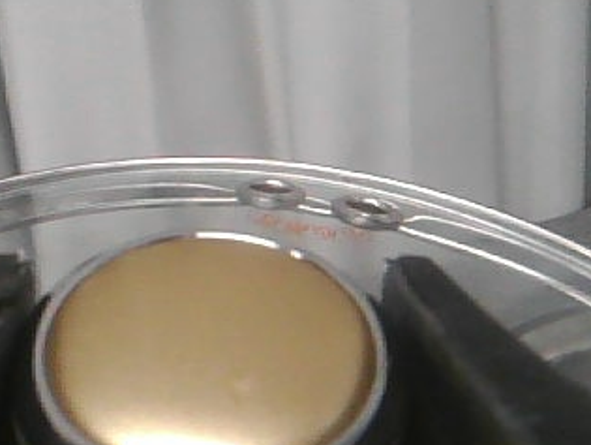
[request] What is the true 3D distance from the point at [421, 318] to the point at [205, 367]? Use a full sentence.
[reply] A string stretched from the point at [421, 318] to the point at [205, 367] would measure 22 millimetres.
[request] What is the true 3D distance from the point at [207, 325] to the point at [342, 395]? Use a full sentence.
[reply] A string stretched from the point at [207, 325] to the point at [342, 395] would measure 16 millimetres.
[request] What is the true 3D distance from the point at [23, 385] to the point at [134, 342]? Use a full sentence.
[reply] A string stretched from the point at [23, 385] to the point at [134, 342] would measure 12 millimetres.
[request] Tell me the distance from the viewpoint to the point at [342, 395]. Use a full sentence.
[reply] The distance from the camera to the point at [342, 395] is 93 millimetres.
[request] How far is the point at [394, 239] from where the picture was taken? Use a full sentence.
[reply] The z-distance from the camera to the point at [394, 239] is 223 millimetres.
[request] From this vantage point, how far off is the point at [205, 367]? Use a full sentence.
[reply] The point at [205, 367] lies at roughly 94 millimetres from the camera.
[request] For this image, determine the depth of the point at [207, 325]. Use a full sentence.
[reply] The camera depth at the point at [207, 325] is 100 millimetres.
[request] What's the depth of the point at [421, 318] in this frame? Use a full sentence.
[reply] From where the picture was taken, the point at [421, 318] is about 97 millimetres away.
